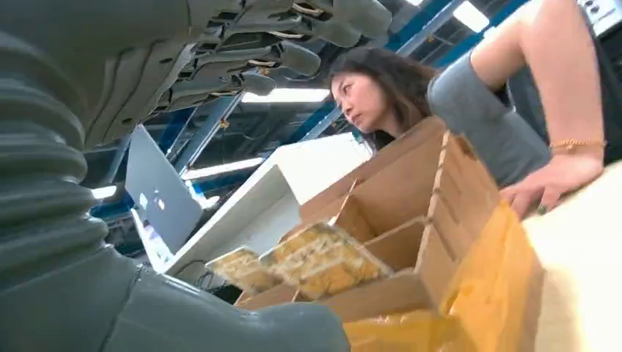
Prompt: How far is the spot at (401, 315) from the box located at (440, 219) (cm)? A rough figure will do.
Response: Approx. 5 centimetres.

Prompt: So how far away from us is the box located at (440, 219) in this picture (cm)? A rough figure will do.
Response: Approx. 14 centimetres.

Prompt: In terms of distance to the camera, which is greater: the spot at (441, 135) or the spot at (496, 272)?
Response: The spot at (441, 135).

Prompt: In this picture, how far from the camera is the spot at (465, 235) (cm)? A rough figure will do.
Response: Approx. 16 centimetres.

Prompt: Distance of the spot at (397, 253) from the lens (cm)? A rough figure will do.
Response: Approx. 15 centimetres.

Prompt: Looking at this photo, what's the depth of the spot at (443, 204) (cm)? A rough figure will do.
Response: Approx. 15 centimetres.

